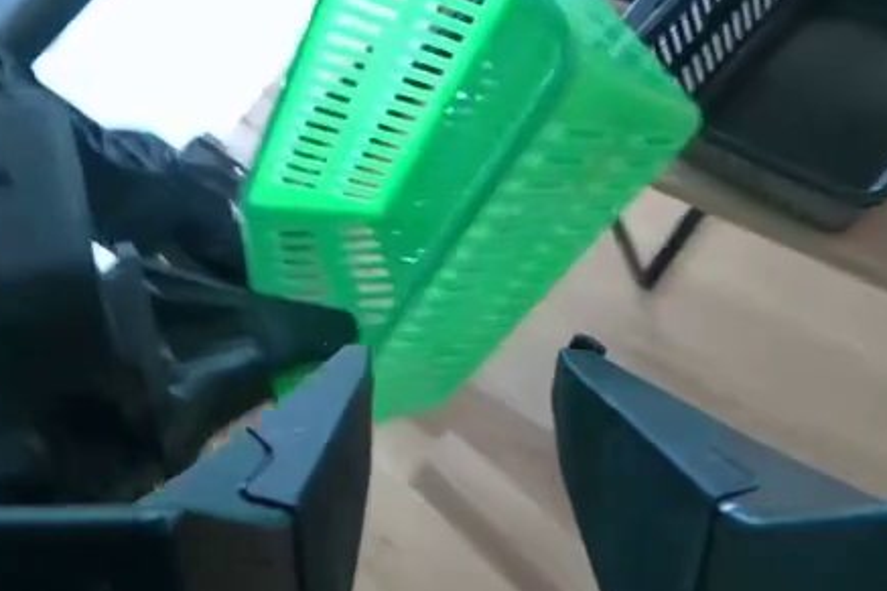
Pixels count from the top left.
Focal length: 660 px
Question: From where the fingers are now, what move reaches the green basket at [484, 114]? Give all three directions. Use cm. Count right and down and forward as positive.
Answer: +2.0, -1.8, +16.5

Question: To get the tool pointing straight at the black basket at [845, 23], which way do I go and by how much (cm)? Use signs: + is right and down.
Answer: +20.2, -5.1

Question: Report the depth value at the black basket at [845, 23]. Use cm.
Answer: 31.5

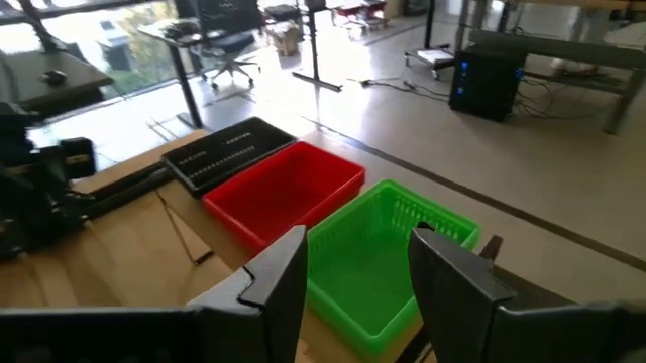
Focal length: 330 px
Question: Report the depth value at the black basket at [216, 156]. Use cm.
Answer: 47.1

